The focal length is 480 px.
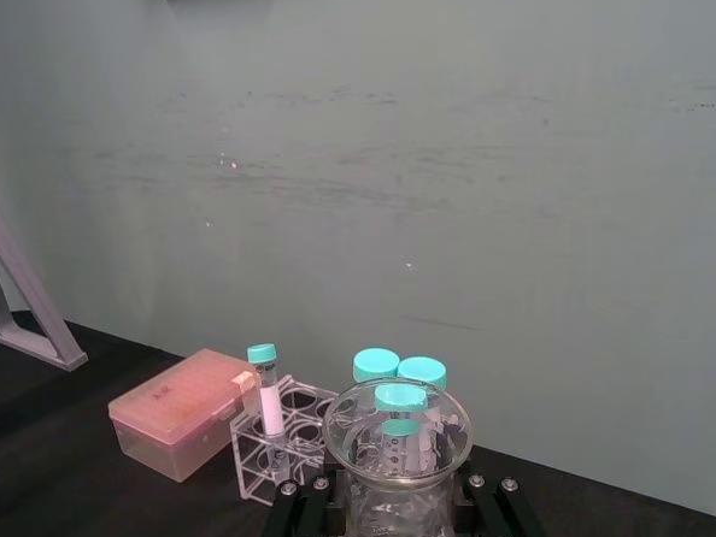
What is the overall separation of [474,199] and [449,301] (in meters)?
0.161

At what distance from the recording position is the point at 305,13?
667 millimetres

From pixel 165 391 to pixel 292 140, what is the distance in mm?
450

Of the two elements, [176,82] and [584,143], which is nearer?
[584,143]

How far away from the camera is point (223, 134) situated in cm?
80.6

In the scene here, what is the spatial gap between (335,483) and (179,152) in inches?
33.24

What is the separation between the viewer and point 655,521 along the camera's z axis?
1.137ft

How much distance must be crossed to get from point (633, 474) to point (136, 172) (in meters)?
1.000

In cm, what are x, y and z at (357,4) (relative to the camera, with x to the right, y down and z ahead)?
(-0.1, -35.0, 62.9)

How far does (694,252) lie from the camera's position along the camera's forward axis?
549mm

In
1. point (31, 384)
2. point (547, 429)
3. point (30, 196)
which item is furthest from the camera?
point (30, 196)

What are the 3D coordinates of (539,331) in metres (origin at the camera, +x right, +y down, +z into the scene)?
(0.256, 0.090, 0.665)

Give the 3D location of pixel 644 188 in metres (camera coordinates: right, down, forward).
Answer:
(0.334, -0.093, 0.550)

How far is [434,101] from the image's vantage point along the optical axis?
627 millimetres

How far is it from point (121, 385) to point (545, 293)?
21.48 inches

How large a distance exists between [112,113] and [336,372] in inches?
25.83

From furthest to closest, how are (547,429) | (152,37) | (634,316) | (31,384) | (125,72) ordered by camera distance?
1. (125,72)
2. (152,37)
3. (547,429)
4. (634,316)
5. (31,384)

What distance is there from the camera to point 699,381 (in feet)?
1.938

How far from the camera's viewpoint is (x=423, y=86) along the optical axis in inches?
24.68

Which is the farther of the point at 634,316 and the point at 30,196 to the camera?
the point at 30,196

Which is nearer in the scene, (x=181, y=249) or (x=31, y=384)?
(x=31, y=384)

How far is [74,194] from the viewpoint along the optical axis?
3.470 feet

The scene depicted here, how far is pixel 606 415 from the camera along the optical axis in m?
0.659
